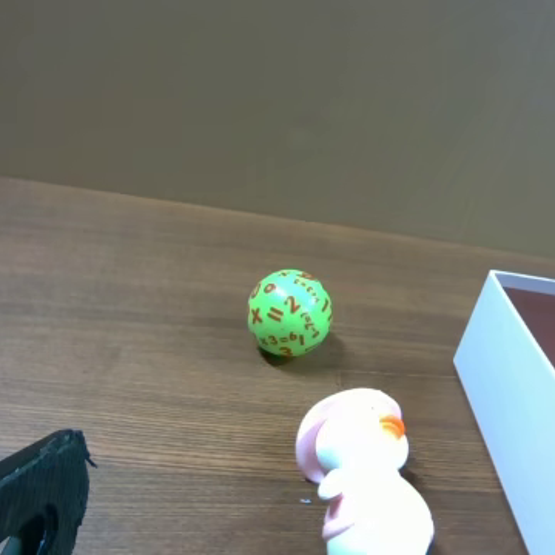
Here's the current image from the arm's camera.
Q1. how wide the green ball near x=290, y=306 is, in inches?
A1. 2.4 in

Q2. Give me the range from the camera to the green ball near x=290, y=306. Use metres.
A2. 0.352 m

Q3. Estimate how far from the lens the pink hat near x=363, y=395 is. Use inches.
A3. 11.7 in

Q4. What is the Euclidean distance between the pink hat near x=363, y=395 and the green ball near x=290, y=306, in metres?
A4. 0.088 m

